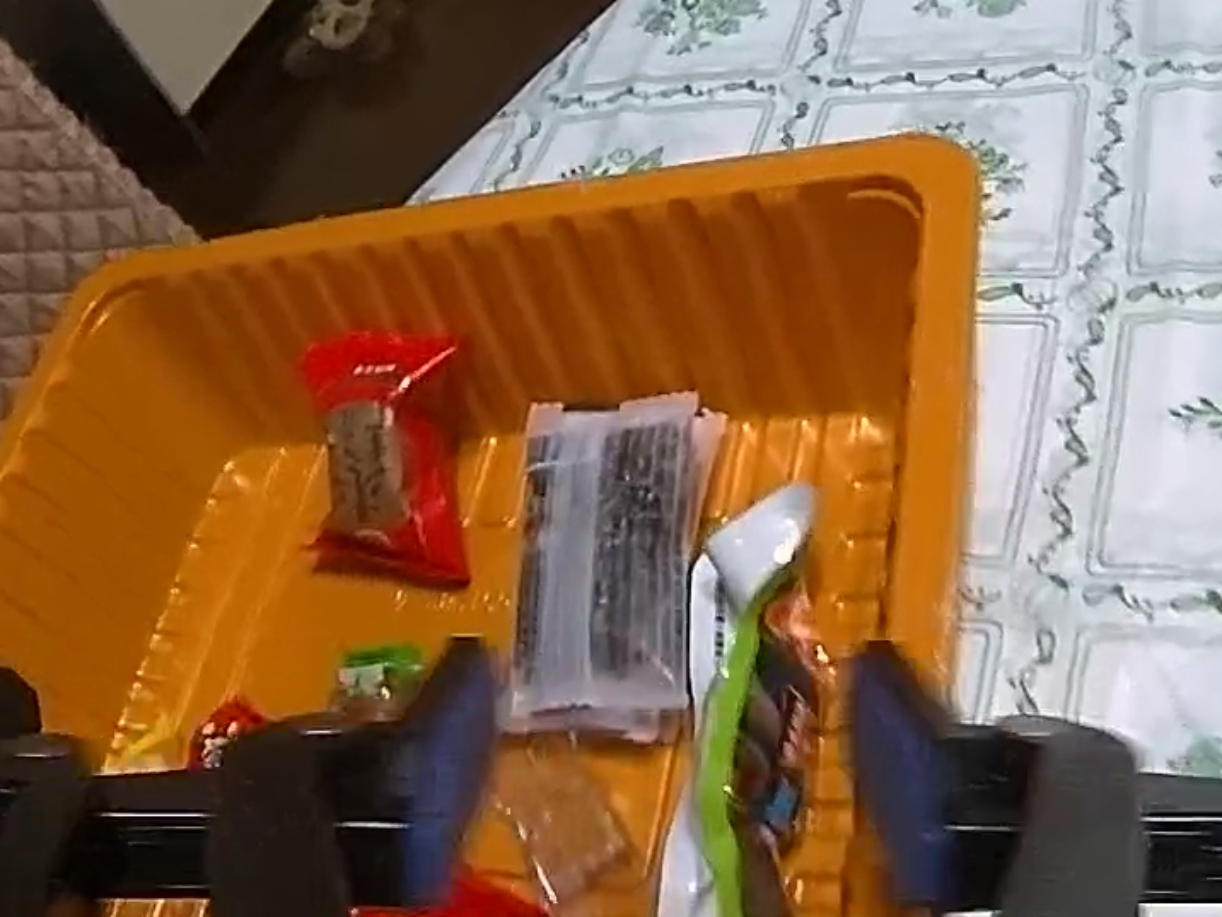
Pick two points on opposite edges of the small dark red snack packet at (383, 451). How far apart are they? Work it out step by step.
Real size ≈ 6.3 cm
Endpoints: (377, 332), (390, 573)
Size in the image = √((390 - 377)² + (573 - 332)²) = 241 px
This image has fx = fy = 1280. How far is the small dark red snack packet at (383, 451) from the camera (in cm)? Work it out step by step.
Depth = focal length · real size / size in the image = 1280 · 6.3 / 241 = 33.5 cm
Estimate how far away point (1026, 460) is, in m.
0.289
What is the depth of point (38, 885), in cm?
6.7
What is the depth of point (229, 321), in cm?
35.4
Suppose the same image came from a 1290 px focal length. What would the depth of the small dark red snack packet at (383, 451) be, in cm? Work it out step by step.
Depth = focal length · real size / size in the image = 1290 · 6.3 / 241 = 33.7 cm
